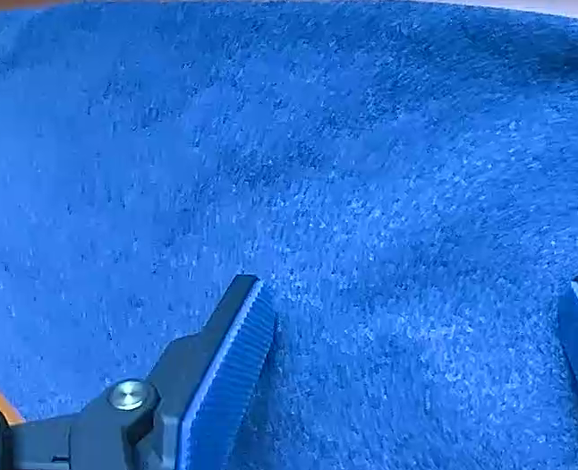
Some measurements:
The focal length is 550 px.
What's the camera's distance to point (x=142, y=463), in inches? The depth is 3.0 in.
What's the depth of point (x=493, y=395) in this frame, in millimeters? Its depth is about 124 mm.
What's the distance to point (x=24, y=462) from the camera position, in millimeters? Roughly 79 mm from the viewpoint.
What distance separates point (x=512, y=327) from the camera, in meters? Estimated at 0.127 m.
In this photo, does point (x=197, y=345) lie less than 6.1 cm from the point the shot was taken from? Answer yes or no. No.
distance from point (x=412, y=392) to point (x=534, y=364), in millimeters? It comes to 31 mm.
